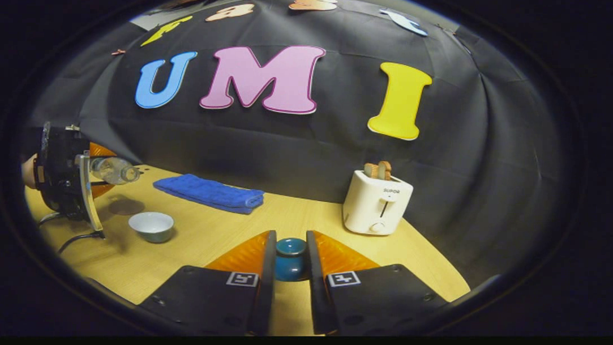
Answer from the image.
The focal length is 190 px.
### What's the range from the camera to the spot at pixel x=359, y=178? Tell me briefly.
Roughly 39.3 centimeters.

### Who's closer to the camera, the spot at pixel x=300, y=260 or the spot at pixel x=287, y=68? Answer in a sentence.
I'd say the spot at pixel x=300, y=260.

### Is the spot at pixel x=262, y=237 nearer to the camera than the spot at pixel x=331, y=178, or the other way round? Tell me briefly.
Should be the spot at pixel x=262, y=237.

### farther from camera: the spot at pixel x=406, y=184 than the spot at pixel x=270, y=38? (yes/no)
No.

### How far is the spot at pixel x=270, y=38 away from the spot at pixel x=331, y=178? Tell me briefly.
Looks like 61.4 centimeters.

